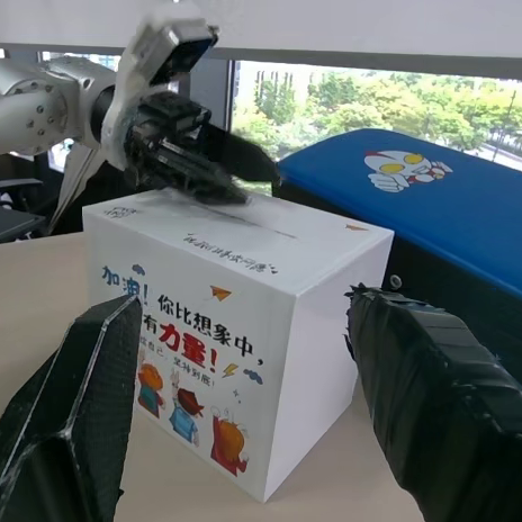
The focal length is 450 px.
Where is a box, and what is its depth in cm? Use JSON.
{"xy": [246, 371], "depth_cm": 24.5}
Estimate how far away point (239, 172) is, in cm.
31.8
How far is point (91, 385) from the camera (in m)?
0.069
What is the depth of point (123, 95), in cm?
29.4
